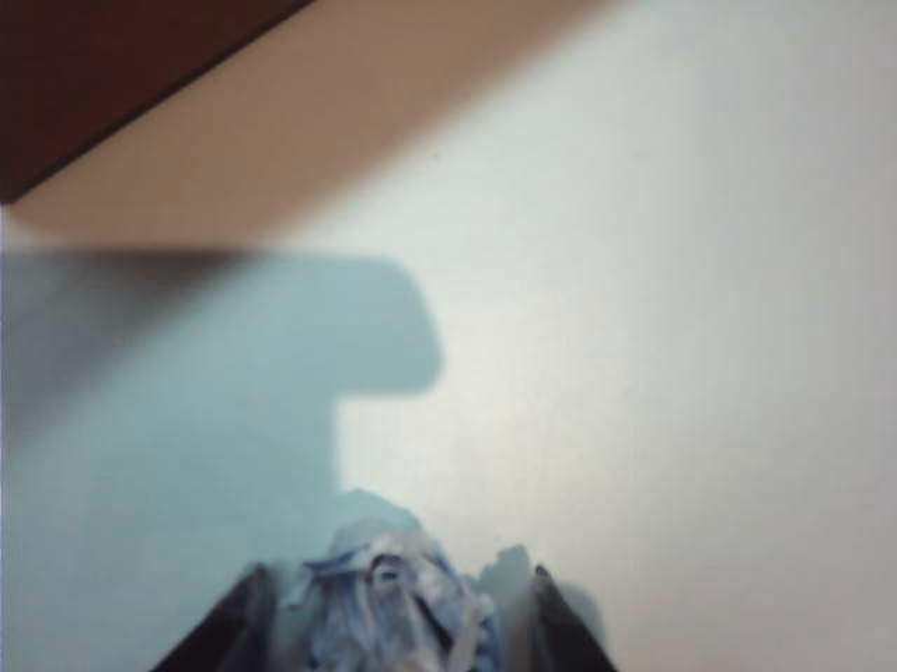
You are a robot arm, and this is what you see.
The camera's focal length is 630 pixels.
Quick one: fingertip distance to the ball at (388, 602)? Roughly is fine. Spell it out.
One centimetre
